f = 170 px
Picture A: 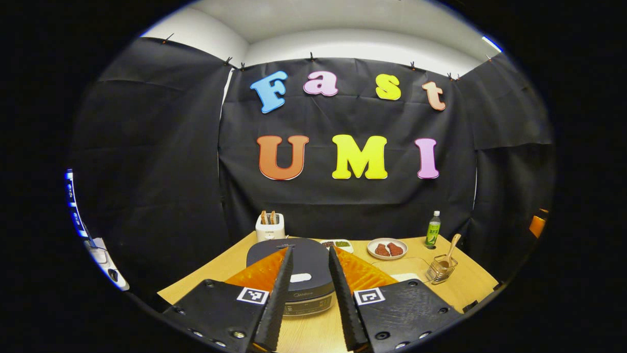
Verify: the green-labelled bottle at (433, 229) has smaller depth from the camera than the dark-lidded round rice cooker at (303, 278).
No
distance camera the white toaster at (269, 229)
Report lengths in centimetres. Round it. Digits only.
58
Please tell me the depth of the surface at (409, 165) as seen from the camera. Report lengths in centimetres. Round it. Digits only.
83
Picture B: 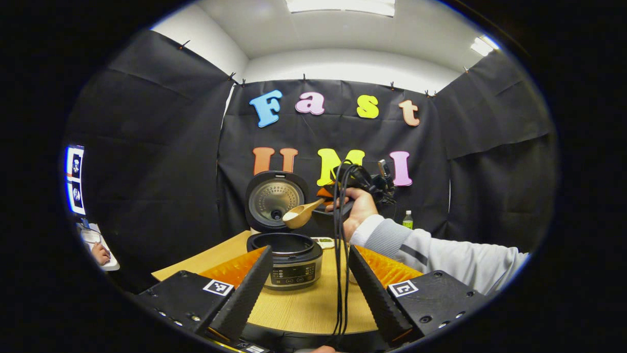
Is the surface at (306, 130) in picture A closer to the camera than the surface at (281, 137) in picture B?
Yes
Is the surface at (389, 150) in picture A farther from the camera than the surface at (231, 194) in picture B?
No
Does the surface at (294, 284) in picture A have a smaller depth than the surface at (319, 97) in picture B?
Yes
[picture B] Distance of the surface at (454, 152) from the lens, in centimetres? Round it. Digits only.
89
